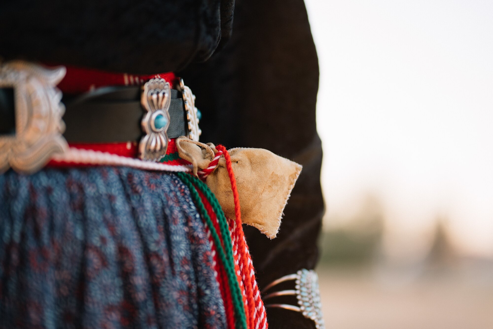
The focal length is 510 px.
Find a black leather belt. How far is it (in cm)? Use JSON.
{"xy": [115, 115], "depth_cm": 34.9}
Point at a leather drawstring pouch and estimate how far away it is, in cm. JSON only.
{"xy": [250, 181], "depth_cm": 43.4}
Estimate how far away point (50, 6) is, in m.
0.311
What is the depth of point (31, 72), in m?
0.318
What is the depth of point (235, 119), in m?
0.577
